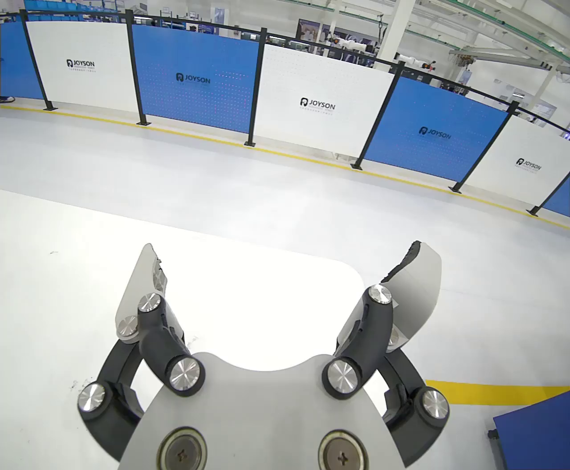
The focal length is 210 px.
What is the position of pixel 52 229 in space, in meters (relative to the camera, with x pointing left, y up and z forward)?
(0.437, 0.011, 0.440)

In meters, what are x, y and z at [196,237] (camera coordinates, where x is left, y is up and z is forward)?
(0.153, -0.008, 0.476)

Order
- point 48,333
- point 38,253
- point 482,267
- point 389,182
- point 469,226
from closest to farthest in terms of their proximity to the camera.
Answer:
point 48,333 → point 38,253 → point 482,267 → point 469,226 → point 389,182

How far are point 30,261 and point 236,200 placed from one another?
1450mm

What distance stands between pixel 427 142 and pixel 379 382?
9.963ft

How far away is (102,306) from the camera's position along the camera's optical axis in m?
0.341

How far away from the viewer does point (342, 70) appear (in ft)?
6.815

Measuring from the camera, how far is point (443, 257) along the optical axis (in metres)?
1.623

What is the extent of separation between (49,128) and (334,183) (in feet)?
10.261

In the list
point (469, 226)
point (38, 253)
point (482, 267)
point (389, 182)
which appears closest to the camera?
point (38, 253)

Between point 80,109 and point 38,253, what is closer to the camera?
point 38,253

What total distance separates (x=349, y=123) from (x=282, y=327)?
8.760 feet

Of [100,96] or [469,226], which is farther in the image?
[100,96]

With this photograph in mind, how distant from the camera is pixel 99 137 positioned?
2241 millimetres

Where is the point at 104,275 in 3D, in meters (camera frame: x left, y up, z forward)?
(0.280, -0.073, 0.380)

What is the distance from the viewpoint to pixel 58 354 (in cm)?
28.3

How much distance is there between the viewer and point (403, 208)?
206.7 cm

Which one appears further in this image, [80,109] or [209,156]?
[80,109]

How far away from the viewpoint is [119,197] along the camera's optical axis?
162.8 cm

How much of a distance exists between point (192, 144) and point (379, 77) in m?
2.116

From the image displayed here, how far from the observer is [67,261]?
38.9cm

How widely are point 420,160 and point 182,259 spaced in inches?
122.94

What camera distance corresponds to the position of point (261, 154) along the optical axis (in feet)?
7.994
